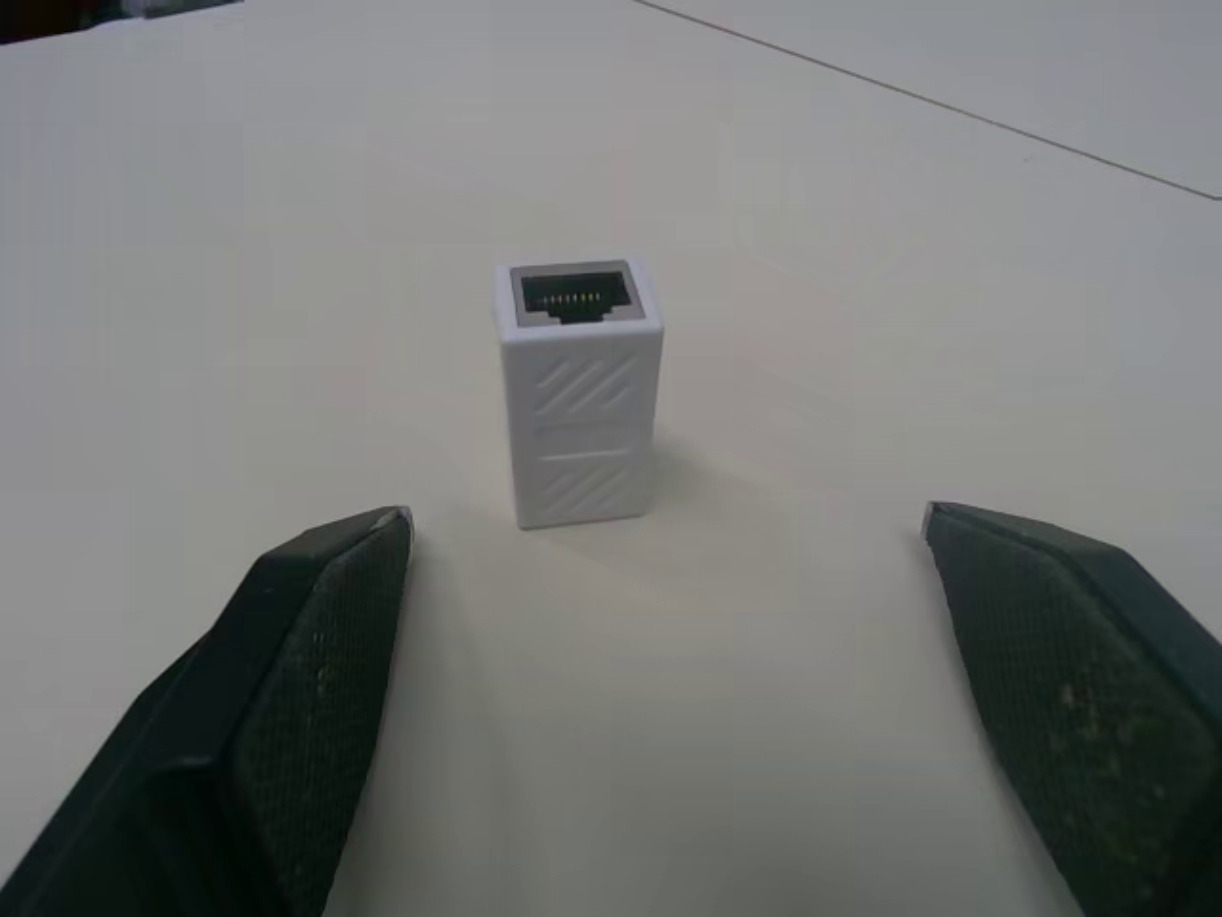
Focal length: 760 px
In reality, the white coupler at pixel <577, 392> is 2 cm wide.
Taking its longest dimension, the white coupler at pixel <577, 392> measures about 4 cm.
